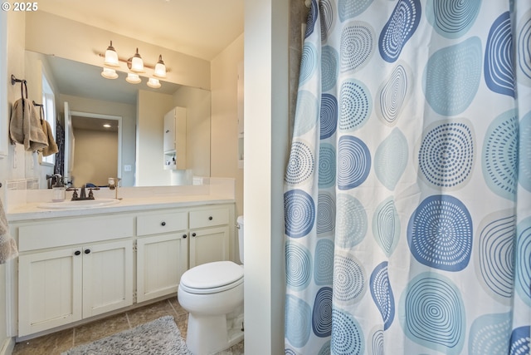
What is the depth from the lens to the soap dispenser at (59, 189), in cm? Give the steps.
Edges: (58, 174), (58, 202)
Real span parallel to the image plane ≈ 22.6 cm
Span in the image = 202 - 174 = 28 px
Focal length ≈ 230 px
Depth = focal length · real span / span in the image = 230 · 22.6 / 28 = 185.6 cm
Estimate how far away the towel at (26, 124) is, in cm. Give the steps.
Edges: (17, 99), (34, 151)
Real span parallel to the image plane ≈ 35.3 cm
Span in the image = √((34 - 17)² + (151 - 99)²) = 55 px
Depth = focal length · real span / span in the image = 230 · 35.3 / 55 = 147.6 cm
